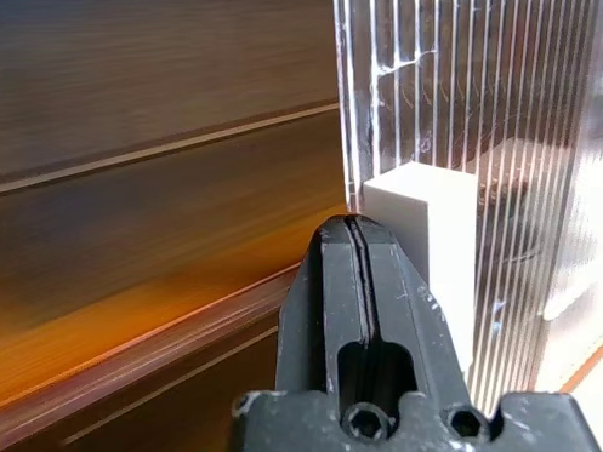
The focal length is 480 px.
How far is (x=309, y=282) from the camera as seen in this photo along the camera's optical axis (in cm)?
8.1

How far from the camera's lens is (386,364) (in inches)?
2.74

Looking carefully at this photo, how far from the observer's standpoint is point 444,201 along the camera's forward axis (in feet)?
0.317

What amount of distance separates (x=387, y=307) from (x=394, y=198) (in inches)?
1.27

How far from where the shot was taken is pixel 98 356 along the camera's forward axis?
281mm

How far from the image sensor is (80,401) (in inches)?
10.52

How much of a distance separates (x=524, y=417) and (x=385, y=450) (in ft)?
0.062

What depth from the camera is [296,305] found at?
0.077 metres

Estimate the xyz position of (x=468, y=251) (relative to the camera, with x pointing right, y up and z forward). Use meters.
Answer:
(0.038, -0.006, 0.108)

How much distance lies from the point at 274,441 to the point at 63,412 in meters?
0.250

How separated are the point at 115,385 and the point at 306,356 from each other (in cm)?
24.6

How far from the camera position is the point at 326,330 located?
0.070 metres

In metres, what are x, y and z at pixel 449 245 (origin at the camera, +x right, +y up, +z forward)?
(0.032, -0.004, 0.101)

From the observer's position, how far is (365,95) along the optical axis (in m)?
0.103

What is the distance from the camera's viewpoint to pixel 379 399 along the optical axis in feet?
0.236

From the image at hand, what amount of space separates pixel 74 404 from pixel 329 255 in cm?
24.1

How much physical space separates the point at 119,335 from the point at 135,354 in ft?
0.049

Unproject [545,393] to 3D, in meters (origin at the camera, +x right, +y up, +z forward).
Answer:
(0.032, -0.022, 0.062)
